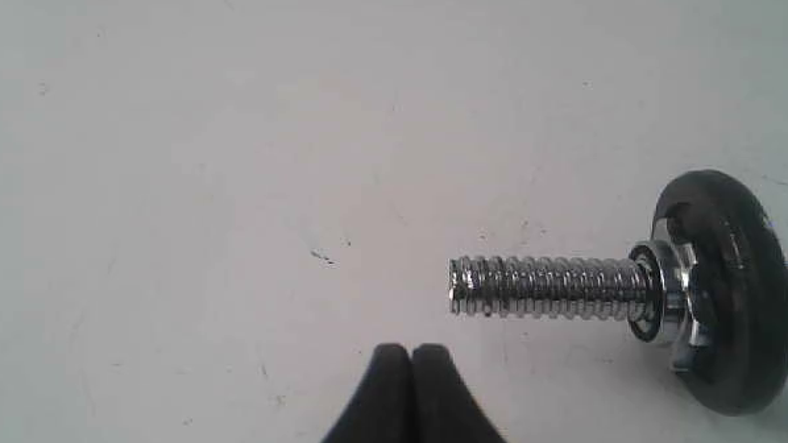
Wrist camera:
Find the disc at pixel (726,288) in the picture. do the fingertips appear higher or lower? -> lower
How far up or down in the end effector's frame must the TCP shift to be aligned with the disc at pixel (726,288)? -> down by 2.9cm
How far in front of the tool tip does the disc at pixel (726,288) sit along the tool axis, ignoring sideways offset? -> 10.1cm
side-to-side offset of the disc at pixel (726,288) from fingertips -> right by 11.0cm
